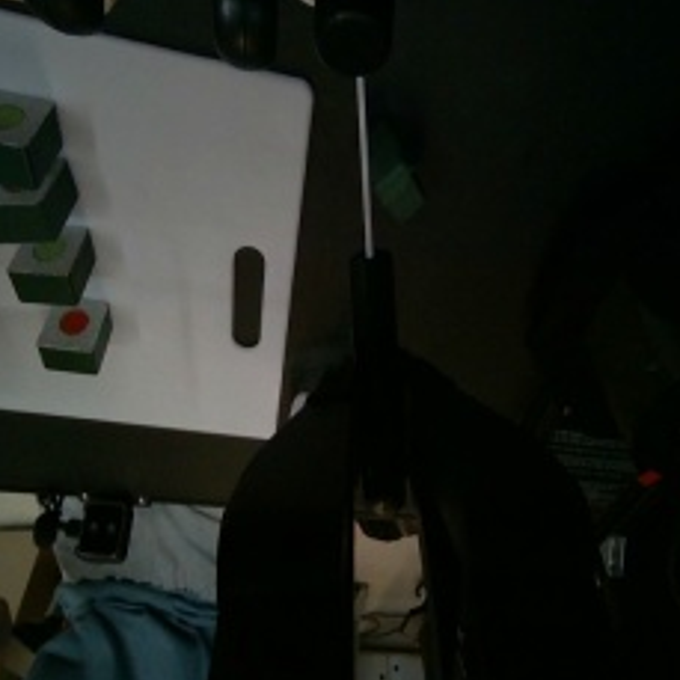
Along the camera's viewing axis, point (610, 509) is 53.0 centimeters out.
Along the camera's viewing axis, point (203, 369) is 39.7 centimeters out.
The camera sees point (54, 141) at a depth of 26.4 centimeters.
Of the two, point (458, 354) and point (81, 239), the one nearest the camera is point (81, 239).
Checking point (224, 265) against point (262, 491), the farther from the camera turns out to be point (224, 265).
